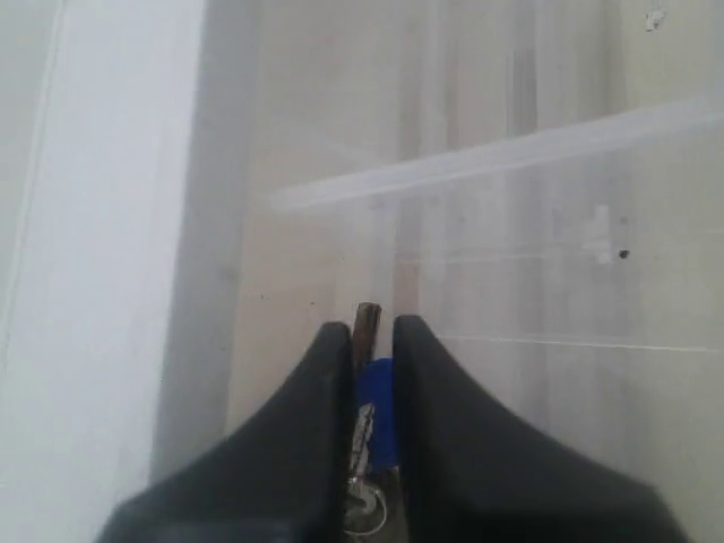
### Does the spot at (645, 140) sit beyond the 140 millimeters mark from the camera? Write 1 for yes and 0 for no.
1

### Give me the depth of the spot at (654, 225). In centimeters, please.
Estimated at 27 centimeters.

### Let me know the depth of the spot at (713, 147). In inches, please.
Roughly 10 inches from the viewpoint.

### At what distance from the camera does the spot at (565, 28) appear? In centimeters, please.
It's roughly 32 centimeters from the lens.

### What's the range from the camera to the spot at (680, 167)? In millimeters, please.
268 millimeters from the camera.

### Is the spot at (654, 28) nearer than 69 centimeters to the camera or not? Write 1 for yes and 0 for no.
1

